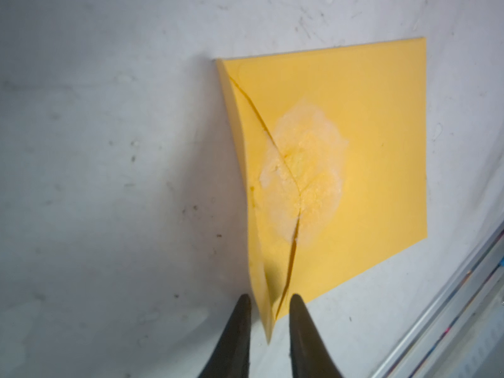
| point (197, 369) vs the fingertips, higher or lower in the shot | Lower. |
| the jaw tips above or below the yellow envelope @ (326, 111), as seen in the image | Below. |
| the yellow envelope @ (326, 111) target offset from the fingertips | Right: 2 centimetres, up: 7 centimetres, forward: 3 centimetres. |
